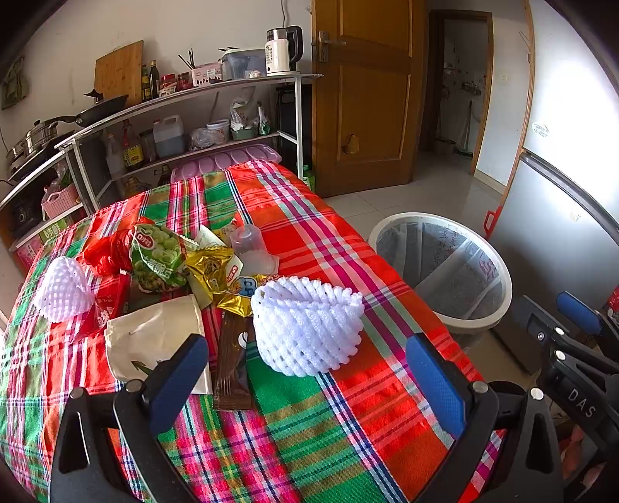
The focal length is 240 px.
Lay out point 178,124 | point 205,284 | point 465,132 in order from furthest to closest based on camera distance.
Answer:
1. point 465,132
2. point 178,124
3. point 205,284

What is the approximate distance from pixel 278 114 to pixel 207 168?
0.523 metres

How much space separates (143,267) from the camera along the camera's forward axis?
6.89 inches

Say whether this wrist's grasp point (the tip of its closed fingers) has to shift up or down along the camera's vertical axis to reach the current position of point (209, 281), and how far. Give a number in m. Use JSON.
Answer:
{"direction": "up", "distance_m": 0.024}

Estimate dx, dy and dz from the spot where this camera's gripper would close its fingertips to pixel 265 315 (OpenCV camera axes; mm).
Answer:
(-22, -7, 1)

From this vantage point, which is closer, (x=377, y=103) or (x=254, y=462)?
(x=254, y=462)

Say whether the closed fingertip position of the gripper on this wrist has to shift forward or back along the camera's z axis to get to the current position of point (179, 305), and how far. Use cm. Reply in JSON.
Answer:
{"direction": "forward", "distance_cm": 3.8}

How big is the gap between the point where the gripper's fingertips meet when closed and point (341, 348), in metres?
0.024

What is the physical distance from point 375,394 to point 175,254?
186 mm

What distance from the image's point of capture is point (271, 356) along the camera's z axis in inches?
5.57

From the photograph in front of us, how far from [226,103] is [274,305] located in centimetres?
138.3

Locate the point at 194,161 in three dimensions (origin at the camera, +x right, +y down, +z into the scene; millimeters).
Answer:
(-585, -546, 1062)

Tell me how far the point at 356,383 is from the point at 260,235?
138mm

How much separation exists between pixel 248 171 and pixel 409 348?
394mm

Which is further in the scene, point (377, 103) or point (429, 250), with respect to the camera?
point (377, 103)

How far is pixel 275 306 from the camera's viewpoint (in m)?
0.132

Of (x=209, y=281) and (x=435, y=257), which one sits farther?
(x=435, y=257)

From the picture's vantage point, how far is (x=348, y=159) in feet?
4.106

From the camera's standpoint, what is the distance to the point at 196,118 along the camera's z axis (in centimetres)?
103.5

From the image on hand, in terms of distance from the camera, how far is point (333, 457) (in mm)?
108

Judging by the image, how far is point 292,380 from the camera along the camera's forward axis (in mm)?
146

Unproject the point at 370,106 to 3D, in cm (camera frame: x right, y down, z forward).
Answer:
(35.5, -88.5, 106.9)

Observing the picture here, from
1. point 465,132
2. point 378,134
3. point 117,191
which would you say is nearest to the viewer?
point 117,191

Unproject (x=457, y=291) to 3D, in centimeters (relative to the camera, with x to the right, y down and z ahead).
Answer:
(28.9, 4.9, 38.5)

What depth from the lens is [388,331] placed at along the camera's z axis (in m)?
0.173

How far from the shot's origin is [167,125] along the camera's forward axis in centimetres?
87.7

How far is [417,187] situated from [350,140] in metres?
0.695
